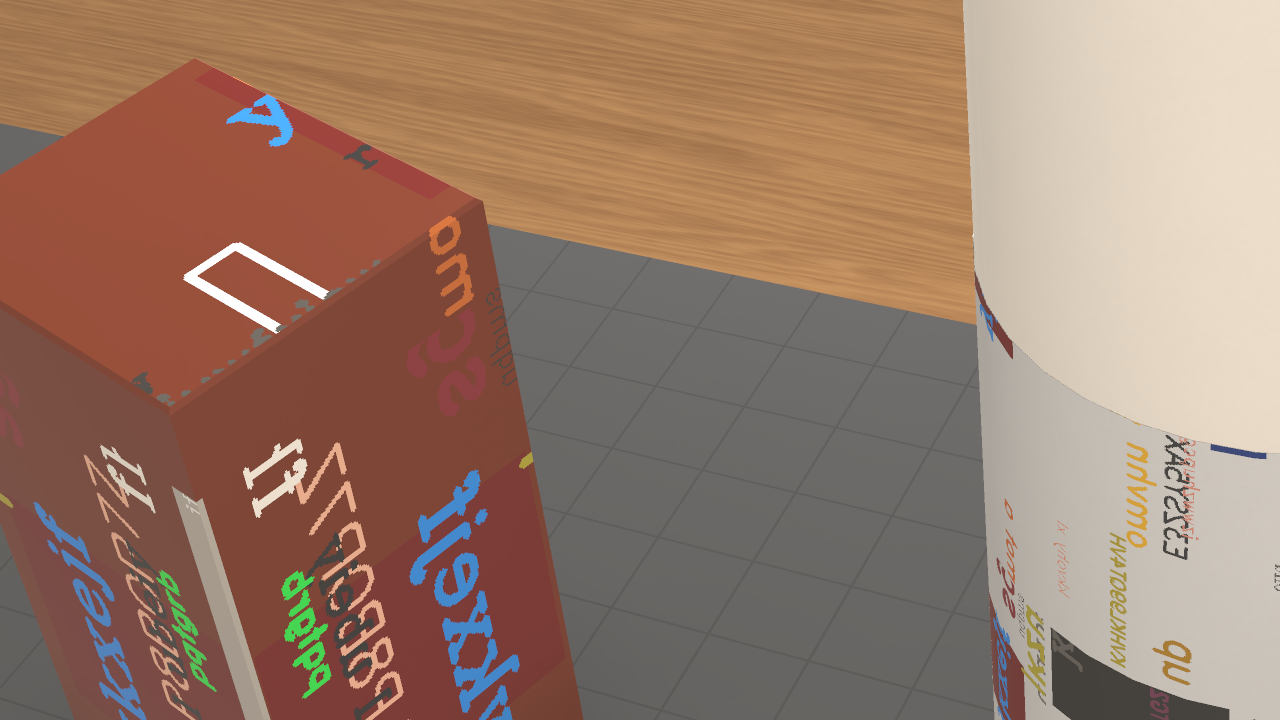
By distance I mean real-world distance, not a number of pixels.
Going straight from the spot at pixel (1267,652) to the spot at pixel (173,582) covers 7 in.
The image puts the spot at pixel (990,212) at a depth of 13 in.
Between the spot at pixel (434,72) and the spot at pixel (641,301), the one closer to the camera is the spot at pixel (641,301).
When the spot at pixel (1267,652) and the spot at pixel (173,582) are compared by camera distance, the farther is the spot at pixel (173,582).
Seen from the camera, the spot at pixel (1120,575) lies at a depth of 13 in.
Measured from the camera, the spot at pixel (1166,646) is 13 in away.
